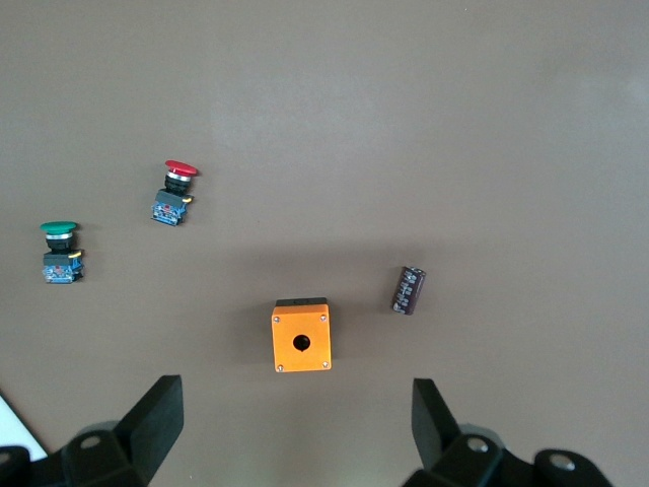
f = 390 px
Find the depth of the table seen at [297, 416].
A: 16.5 cm
B: 8.7 cm
C: 31.1 cm
D: 58.6 cm
Answer:
D: 58.6 cm
Along the viewing direction, how far away is the spot at pixel [517, 409]?
A: 39.9 cm
B: 59.5 cm
Answer:
B: 59.5 cm
Give the depth of the spot at pixel [44, 347] relative to the camera.
A: 55.4 cm
B: 37.7 cm
Answer:
A: 55.4 cm
Give me the range from the camera to the spot at pixel [401, 78].
A: 96.4 cm
B: 50.1 cm
Answer:
B: 50.1 cm
Estimate the distance between the camera and the spot at pixel [258, 186].
A: 88.6 cm
B: 30.6 cm
C: 52.1 cm
D: 18.0 cm
Answer:
C: 52.1 cm
How far is the spot at pixel [173, 38] from where the picture was taken?
A: 152.0 cm
B: 48.3 cm
C: 103.8 cm
D: 70.8 cm
Answer:
B: 48.3 cm
Find the distance between the spot at pixel [182, 223] and the camera.
A: 216.6 cm
B: 52.7 cm
C: 106.9 cm
Answer:
B: 52.7 cm
Tell me the distance from the camera to the spot at pixel [499, 399].
A: 8.2 cm
B: 59.0 cm
C: 30.5 cm
D: 15.8 cm
Answer:
B: 59.0 cm
